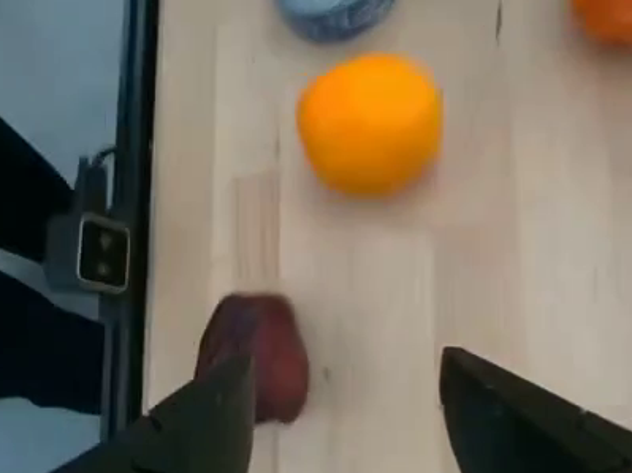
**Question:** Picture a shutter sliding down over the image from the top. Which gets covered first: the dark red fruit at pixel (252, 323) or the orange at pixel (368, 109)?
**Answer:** the orange

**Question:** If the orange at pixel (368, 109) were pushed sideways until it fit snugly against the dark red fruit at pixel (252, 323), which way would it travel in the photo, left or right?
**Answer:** left

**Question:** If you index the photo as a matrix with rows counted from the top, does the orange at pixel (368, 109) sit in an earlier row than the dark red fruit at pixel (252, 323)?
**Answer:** yes

